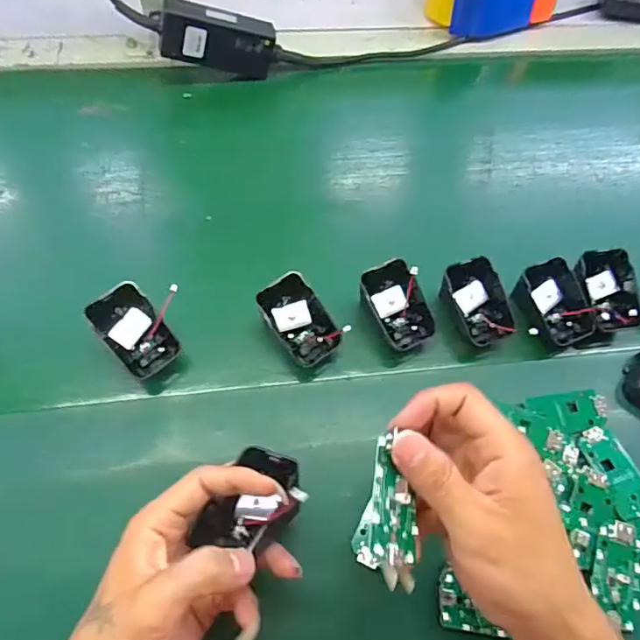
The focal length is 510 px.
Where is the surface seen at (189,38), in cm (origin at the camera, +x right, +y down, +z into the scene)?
(-13.3, -28.7, 52.9)

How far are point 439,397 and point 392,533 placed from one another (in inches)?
2.83

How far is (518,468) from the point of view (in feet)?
0.830

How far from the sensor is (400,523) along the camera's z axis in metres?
0.251

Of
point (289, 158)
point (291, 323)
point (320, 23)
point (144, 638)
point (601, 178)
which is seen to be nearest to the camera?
point (144, 638)

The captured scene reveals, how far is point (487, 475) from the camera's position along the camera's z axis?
0.258 meters

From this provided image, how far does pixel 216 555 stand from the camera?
25.2 centimetres

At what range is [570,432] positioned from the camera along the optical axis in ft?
1.229

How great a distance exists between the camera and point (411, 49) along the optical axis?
2.057 feet

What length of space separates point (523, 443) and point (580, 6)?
0.696m

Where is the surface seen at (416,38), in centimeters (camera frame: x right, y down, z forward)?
(11.9, -34.8, 63.5)

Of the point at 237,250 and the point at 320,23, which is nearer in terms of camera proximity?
the point at 320,23

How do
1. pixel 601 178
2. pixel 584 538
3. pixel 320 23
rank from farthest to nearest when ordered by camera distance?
pixel 320 23 → pixel 601 178 → pixel 584 538

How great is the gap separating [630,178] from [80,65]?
2.016 ft

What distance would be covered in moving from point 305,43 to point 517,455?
568 mm

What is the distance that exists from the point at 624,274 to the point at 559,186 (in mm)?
135

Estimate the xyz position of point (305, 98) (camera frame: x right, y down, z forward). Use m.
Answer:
(-0.019, -0.303, 0.705)

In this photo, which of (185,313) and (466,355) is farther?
(185,313)

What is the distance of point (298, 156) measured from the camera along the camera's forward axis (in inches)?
29.36

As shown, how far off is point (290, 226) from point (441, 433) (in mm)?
559

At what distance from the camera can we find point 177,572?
0.244 metres

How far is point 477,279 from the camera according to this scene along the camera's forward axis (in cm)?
42.4

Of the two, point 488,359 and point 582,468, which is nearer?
point 582,468
